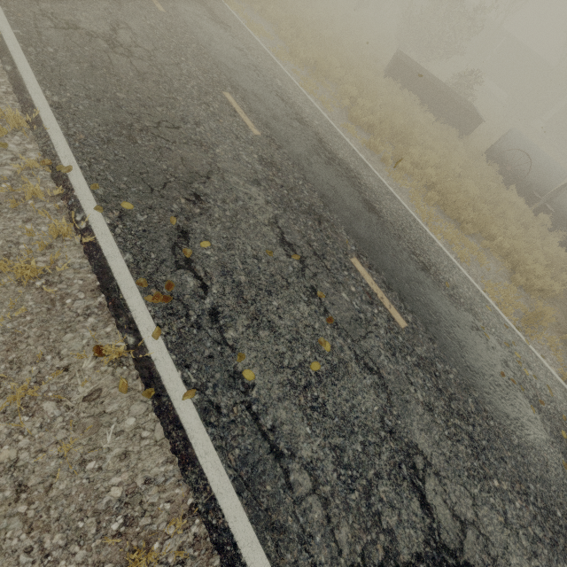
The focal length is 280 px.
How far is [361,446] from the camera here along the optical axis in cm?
341

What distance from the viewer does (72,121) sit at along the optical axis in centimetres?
429

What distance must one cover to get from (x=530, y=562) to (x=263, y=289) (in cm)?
476

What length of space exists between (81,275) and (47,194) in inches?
51.4

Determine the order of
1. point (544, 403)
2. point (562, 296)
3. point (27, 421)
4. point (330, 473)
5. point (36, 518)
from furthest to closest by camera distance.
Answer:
point (562, 296), point (544, 403), point (330, 473), point (27, 421), point (36, 518)

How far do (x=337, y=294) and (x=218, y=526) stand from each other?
3.21 metres

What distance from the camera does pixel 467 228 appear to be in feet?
29.4

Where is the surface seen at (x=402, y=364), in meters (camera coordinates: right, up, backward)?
(1.84, -1.25, -4.37)

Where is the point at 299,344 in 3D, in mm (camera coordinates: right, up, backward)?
(221, -817, -3814)

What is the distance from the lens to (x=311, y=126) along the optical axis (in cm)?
783

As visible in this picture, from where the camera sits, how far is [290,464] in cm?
300

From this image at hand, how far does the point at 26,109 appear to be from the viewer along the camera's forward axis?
417cm

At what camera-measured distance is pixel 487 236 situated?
975cm

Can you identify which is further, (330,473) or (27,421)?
(330,473)

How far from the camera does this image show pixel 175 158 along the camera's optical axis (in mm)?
4750

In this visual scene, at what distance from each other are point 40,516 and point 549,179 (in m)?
20.2

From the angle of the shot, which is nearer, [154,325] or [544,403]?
[154,325]

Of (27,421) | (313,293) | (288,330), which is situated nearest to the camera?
(27,421)

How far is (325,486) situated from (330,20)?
23.7 m

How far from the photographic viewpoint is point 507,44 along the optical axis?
106 feet

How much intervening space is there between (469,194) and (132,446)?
1257cm

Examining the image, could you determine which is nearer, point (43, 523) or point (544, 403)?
point (43, 523)

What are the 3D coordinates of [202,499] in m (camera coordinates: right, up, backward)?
(-0.75, -2.00, -2.62)
